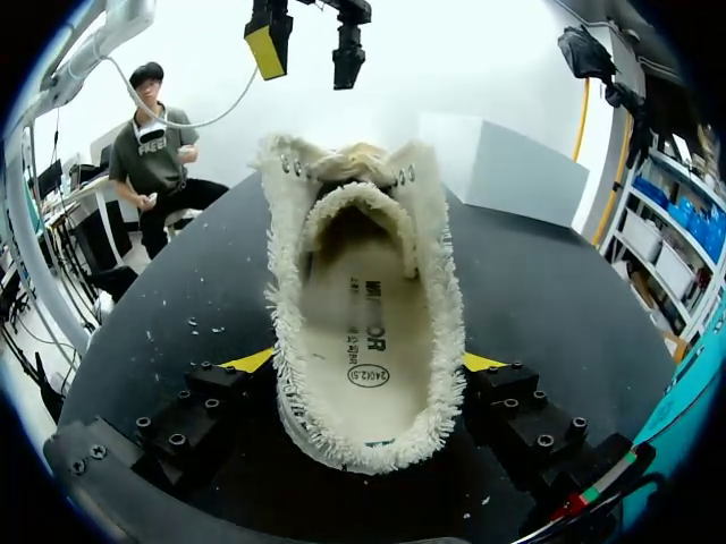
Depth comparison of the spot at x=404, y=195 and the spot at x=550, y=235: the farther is the spot at x=550, y=235.
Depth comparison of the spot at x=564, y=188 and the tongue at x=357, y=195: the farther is the spot at x=564, y=188.
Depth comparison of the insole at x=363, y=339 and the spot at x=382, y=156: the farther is the spot at x=382, y=156.
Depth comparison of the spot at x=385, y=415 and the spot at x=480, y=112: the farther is the spot at x=480, y=112.
